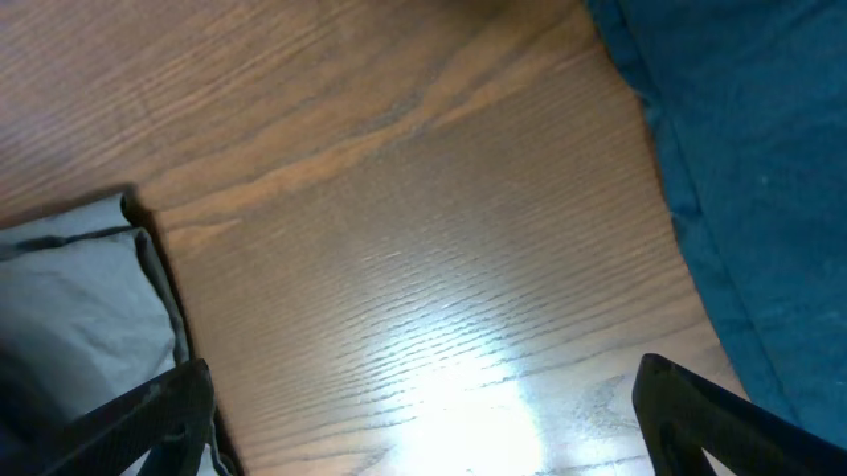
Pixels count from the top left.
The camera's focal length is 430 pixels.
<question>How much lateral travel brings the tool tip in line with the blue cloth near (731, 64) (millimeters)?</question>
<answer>155 millimeters to the right</answer>
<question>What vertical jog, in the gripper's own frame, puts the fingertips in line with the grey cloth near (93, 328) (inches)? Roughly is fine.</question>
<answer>5 inches down</answer>
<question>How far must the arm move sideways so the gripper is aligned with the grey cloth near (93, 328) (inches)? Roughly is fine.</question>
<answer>10 inches to the left</answer>
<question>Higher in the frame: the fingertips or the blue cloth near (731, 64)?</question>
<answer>the blue cloth near (731, 64)</answer>
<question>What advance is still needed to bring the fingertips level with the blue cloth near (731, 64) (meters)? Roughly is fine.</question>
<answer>0.16 meters</answer>
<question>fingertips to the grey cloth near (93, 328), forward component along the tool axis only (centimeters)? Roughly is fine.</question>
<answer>19 centimeters</answer>
